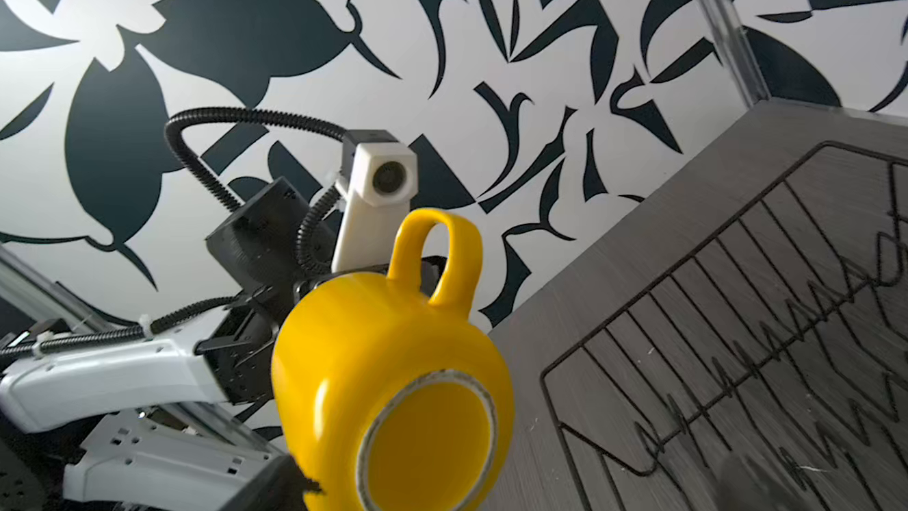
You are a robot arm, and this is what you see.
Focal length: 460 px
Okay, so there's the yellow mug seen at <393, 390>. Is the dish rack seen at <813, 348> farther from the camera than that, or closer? farther
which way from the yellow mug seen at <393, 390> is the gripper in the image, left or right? right
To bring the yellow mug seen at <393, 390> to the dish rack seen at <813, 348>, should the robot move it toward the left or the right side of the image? right
